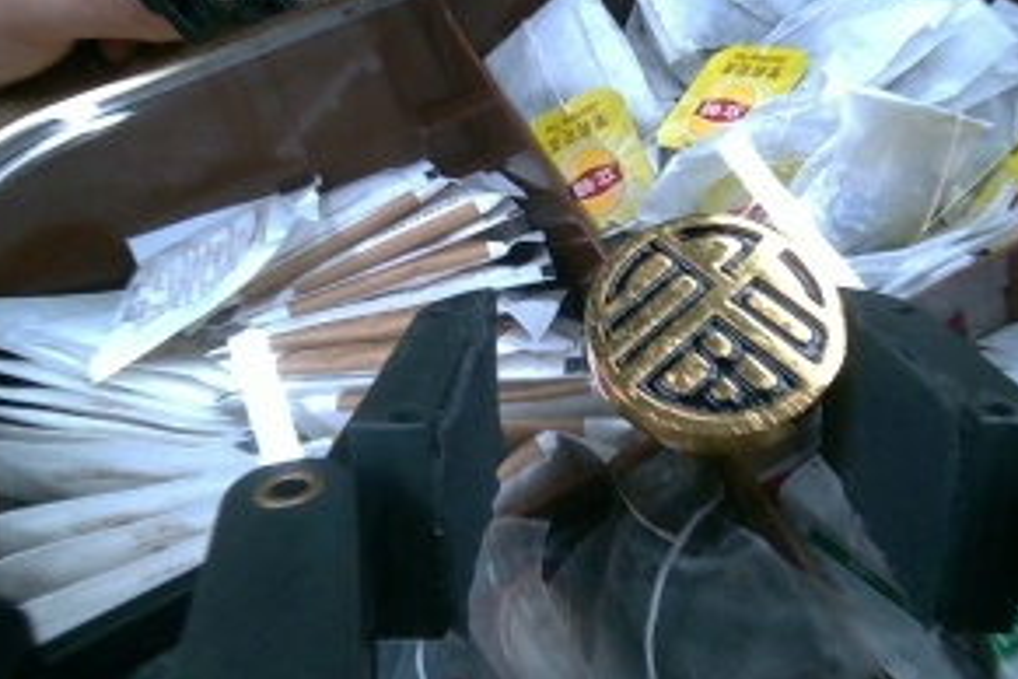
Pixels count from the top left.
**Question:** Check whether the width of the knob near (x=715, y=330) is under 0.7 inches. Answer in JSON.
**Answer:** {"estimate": false}

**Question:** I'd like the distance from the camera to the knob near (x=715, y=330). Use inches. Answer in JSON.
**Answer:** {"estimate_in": 3.6}

